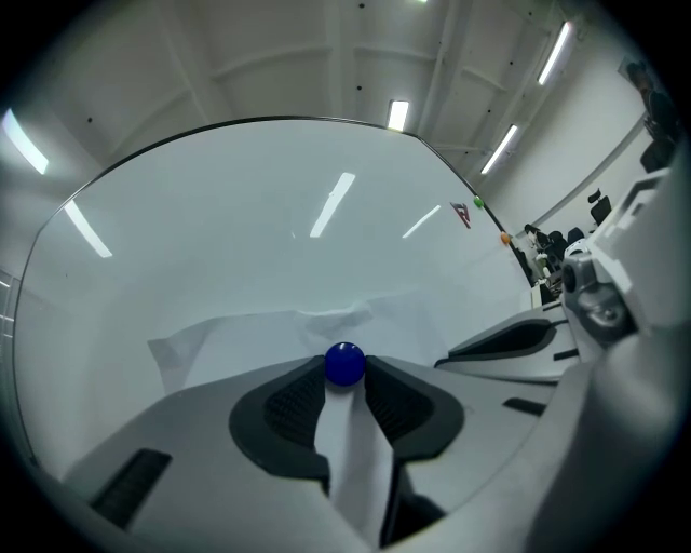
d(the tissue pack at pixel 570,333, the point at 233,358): no tissue pack in this image
